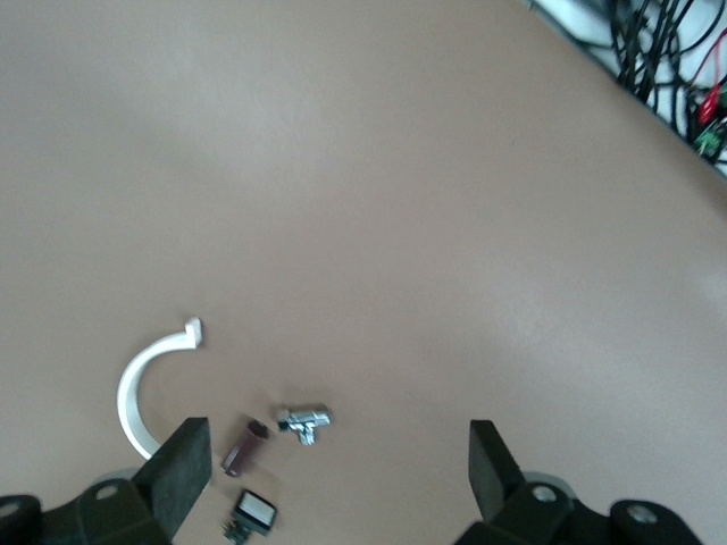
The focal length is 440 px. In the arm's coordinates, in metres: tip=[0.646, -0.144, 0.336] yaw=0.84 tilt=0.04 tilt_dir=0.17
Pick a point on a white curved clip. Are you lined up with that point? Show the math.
White curved clip: pixel (187, 340)
Going straight down, the gripper lands at: (350, 299)
Error right in the image: about -0.180 m
Error up in the image: about -0.038 m
Image right, in the arm's axes = (cos(yaw), sin(yaw)) = (cos(0.84), sin(0.84)) = (0.667, 0.745)
Image up, in the arm's axes = (-sin(yaw), cos(yaw)) = (-0.745, 0.667)
Move = error right * image right + error up * image up = -0.180 * (0.667, 0.745) + (-0.038) * (-0.745, 0.667) = (-0.092, -0.159) m
Target = tip + move = (0.646, -0.144) + (-0.092, -0.159) = (0.554, -0.303) m
Length of the move = sqrt((-0.092)^2 + (-0.159)^2) = 0.184 m
Lined up (within 0.02 m)? 0.184 >= 0.02, so no
